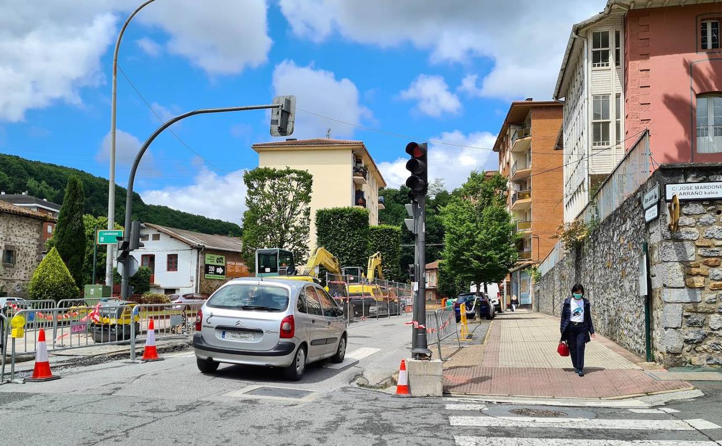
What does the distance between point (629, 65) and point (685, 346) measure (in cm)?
1903

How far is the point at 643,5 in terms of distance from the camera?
26.2 m

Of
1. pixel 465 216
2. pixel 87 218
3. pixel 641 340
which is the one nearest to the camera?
pixel 641 340

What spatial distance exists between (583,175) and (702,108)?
6452mm

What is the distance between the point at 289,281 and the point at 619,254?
820 cm

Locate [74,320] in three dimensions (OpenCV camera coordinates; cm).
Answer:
(-629, 214, 1352)

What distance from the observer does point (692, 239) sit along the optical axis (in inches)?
434

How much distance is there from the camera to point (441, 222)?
3816 cm

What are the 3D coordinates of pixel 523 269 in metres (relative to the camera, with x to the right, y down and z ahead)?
(15.11, 4.32, 57.06)

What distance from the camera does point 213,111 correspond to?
52.9ft

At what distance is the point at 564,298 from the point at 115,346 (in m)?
19.8

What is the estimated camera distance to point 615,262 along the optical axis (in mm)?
15031

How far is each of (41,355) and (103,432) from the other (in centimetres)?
424

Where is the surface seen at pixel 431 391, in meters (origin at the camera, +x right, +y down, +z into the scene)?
(1.05, 2.49, 9.08)

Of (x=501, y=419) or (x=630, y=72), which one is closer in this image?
(x=501, y=419)

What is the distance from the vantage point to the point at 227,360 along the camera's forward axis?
9734 mm

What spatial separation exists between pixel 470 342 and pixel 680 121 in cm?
1458

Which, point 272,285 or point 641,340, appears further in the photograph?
point 641,340

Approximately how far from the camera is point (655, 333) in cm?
1151

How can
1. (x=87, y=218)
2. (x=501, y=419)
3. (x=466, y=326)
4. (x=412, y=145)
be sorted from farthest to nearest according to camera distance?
1. (x=87, y=218)
2. (x=466, y=326)
3. (x=412, y=145)
4. (x=501, y=419)

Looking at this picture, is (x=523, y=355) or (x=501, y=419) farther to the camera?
(x=523, y=355)

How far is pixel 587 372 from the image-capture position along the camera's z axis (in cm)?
1124

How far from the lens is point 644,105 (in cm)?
2638
